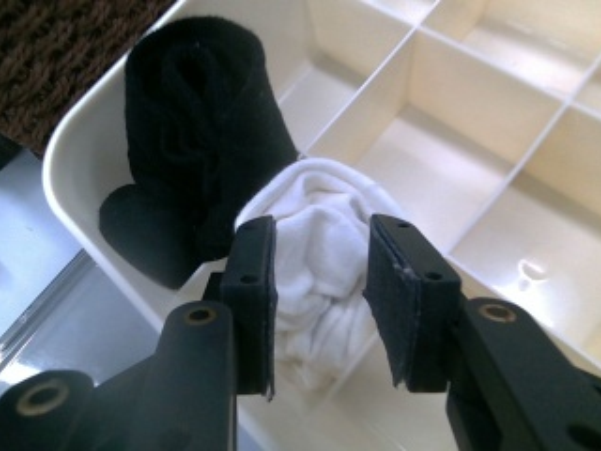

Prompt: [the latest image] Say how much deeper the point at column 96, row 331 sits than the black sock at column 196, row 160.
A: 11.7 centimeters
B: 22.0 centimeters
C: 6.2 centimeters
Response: C: 6.2 centimeters

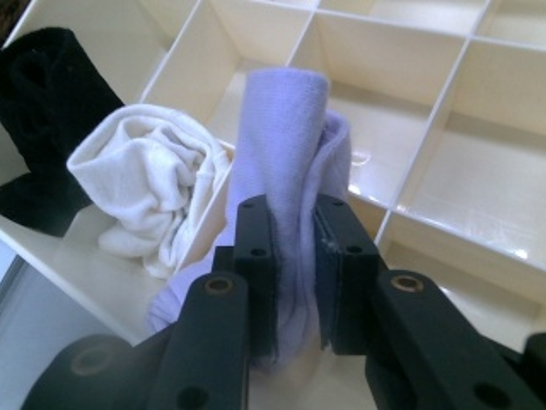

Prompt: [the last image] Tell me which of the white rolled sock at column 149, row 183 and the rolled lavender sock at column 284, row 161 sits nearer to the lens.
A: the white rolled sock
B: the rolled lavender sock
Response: B: the rolled lavender sock

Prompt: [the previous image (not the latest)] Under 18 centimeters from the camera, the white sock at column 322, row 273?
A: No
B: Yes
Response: B: Yes

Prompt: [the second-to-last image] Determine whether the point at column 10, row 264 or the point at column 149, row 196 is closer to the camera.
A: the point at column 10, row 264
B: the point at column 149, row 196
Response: B: the point at column 149, row 196

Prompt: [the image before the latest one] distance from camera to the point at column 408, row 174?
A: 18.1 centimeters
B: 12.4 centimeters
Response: A: 18.1 centimeters

